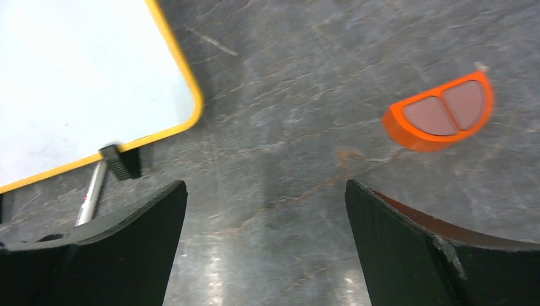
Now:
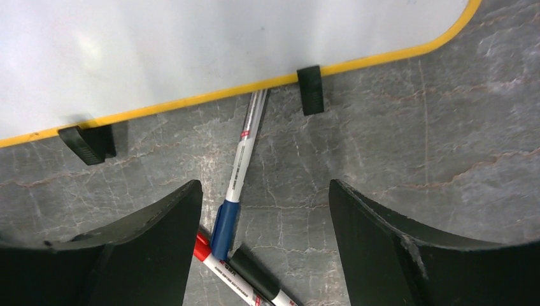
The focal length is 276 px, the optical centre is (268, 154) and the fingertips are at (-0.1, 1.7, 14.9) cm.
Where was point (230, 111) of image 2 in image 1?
[83, 182]
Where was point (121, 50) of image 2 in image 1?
out of view
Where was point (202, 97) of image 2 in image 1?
[48, 173]
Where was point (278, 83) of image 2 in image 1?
[96, 159]
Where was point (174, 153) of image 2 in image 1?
[42, 218]
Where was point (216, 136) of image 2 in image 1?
[72, 203]
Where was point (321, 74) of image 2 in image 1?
[120, 150]
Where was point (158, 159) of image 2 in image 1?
[30, 224]
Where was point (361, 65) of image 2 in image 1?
[147, 141]
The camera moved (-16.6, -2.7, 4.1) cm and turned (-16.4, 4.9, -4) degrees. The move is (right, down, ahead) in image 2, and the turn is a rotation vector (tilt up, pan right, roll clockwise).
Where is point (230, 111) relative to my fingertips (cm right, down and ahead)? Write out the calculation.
Same point in image 1: (83, 182)
Lens distortion: small
With the camera's turn undone = (83, 182) rotated by (16.4, -4.9, 4) degrees = (44, 86)
Shift in x = 44 - 230 = -186 px
Pixels from centre = 44 - 268 = -224 px
Depth = (focal length × move right - pixels from centre × move ahead) / shift = (276 × (-16.6) - (-224) × 4.1) / (-186) = (-4581.6 - (-918.4)) / (-186) = -3663.2 / (-186) = 19.7 cm
Right of the camera = (x - centre x) × depth / focal length = (230 - 268) × 19.7 / 276 = -2.7 cm
Down from the camera = (y - centre y) × depth / focal length = (111 - 154) × 19.7 / 276 = -3.1 cm
Offset = (right, down, depth) - fingertips = (-2.7, -3.1, 19.7) - (-0.1, 1.7, 14.9) = (-2.6, -4.8, 4.8) cm
Would closing now pinch that exact spot? no
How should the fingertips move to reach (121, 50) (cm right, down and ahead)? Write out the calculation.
Same point in image 1: out of view, so can't triangulate
Depth ≈ 14.2 cm
Right of the camera = (x - centre x) × depth / focal length = (121 - 268) × 14.2 / 276 = -7.6 cm
Down from the camera = (y - centre y) × depth / focal length = (50 - 154) × 14.2 / 276 = -5.4 cm
Offset = (right, down, depth) - fingertips = (-7.6, -5.4, 14.2) - (-0.1, 1.7, 14.9) = (-7.5, -7.1, -0.7) cm
Would closing now pinch that exact spot? no
